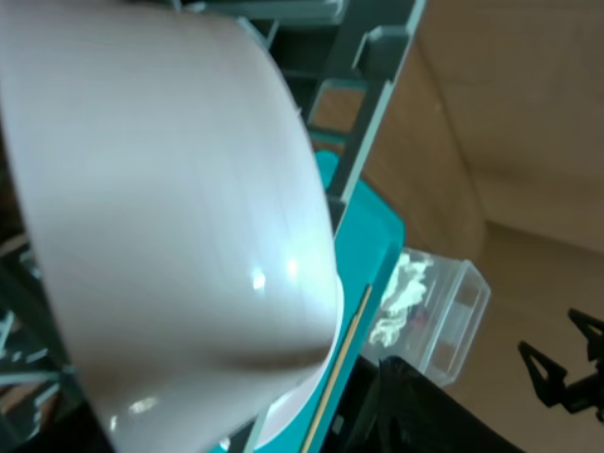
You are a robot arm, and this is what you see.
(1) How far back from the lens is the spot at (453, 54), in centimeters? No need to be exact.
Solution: I'd say 46 cm.
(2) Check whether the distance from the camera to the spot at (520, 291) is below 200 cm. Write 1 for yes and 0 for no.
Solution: 1
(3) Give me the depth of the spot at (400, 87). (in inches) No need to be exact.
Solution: 18 in from the camera.
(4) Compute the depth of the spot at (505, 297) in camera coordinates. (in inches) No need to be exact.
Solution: Roughly 42 in from the viewpoint.
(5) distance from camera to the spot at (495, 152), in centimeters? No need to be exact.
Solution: Looks like 66 cm.
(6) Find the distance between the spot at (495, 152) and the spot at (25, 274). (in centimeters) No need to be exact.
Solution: They're about 67 cm apart.
